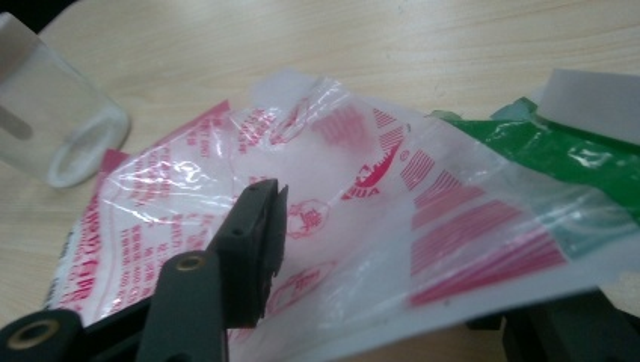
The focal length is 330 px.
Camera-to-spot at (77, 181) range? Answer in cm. 23.6 centimetres
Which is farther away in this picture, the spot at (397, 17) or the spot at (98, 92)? the spot at (98, 92)
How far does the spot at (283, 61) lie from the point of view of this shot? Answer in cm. 22.7 centimetres
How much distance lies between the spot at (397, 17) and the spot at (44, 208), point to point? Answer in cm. 28.4 centimetres
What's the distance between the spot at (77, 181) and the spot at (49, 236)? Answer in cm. 4.1 centimetres
